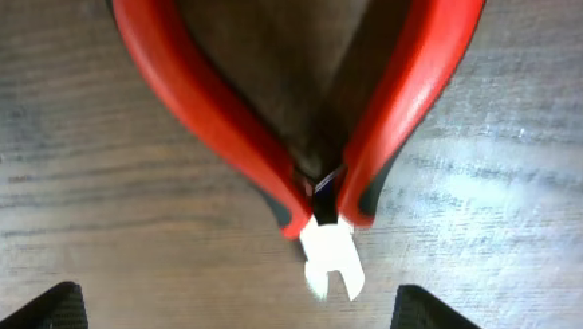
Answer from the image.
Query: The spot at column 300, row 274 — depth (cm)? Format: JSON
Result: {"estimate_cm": 13.1}
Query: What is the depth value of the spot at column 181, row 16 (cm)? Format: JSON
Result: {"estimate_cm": 8.8}
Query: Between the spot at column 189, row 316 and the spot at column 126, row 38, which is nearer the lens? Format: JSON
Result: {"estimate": "spot at column 126, row 38"}
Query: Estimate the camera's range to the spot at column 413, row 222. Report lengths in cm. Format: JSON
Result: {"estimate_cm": 12.0}
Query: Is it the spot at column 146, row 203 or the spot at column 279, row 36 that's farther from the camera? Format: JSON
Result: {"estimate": "spot at column 146, row 203"}
